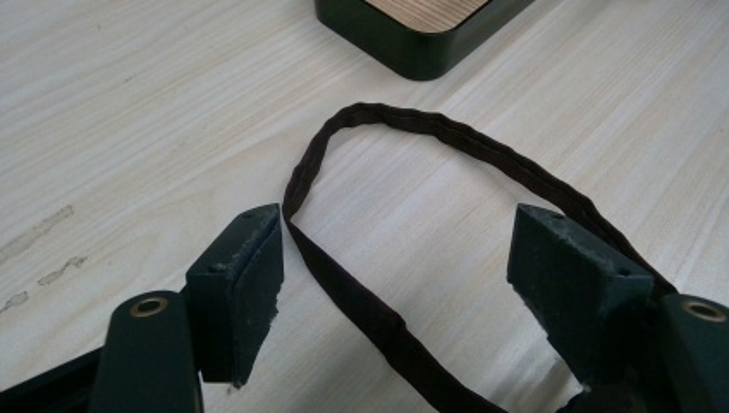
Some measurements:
Looking at the surface at <85, 260> and the surface at <674, 147>, what sits nearer the lens is the surface at <85, 260>.
The distance between the lens and the surface at <489, 71> is 21 centimetres.
Along the camera's viewing axis, the surface at <93, 30> is 22 centimetres out.
The surface at <624, 47> lies at roughly 22 centimetres from the camera.
In camera coordinates, the surface at <317, 98> has a depth of 20 centimetres.
The surface at <282, 54> lies at roughly 21 centimetres from the camera.
